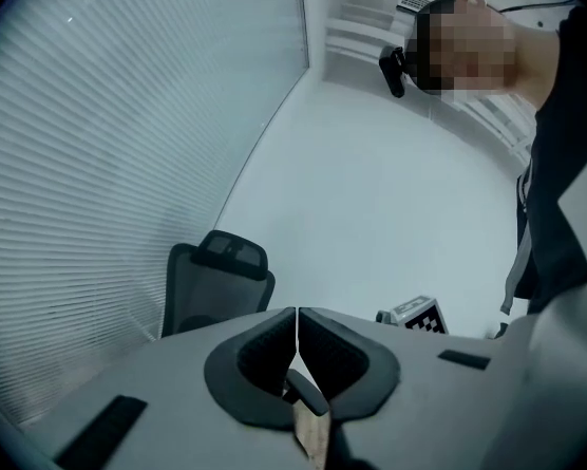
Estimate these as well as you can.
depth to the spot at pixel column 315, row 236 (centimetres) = 99
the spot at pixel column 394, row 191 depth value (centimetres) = 98
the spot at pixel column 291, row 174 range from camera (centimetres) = 105
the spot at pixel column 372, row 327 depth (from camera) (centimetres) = 7
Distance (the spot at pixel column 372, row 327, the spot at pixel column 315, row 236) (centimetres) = 93
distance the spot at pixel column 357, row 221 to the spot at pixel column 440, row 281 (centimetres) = 77
